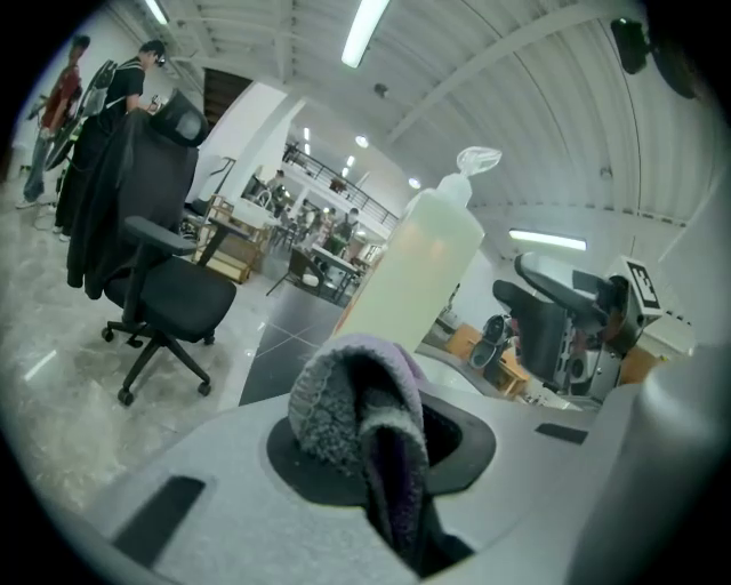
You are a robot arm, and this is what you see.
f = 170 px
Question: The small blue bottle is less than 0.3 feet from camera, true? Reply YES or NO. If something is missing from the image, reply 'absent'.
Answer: absent

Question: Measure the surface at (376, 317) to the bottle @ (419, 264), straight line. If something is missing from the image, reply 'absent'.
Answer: ~0.2 feet

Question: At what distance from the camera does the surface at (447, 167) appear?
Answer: ~7.6 feet

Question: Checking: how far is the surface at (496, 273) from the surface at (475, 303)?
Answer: ~3.2 feet

